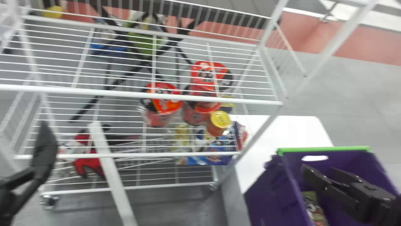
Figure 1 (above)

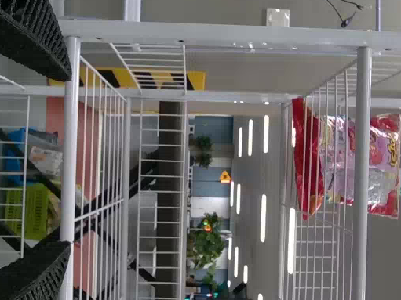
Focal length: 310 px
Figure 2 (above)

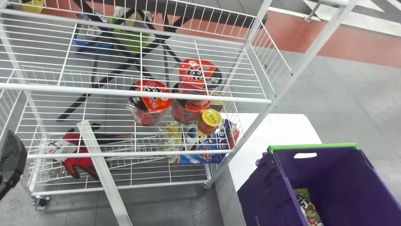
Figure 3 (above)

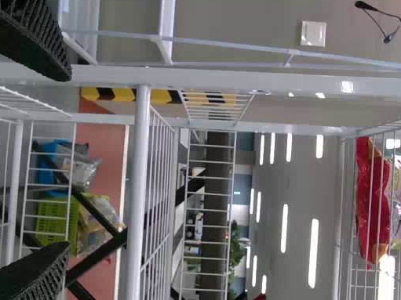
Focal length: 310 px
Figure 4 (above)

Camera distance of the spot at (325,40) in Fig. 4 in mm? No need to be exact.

It's roughly 1512 mm from the lens.

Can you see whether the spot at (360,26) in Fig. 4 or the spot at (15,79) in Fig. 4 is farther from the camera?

It's the spot at (360,26) in Fig. 4.

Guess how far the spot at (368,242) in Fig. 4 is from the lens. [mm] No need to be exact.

Looks like 386 mm.

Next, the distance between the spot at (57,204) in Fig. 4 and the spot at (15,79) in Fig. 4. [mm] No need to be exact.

approx 1002 mm

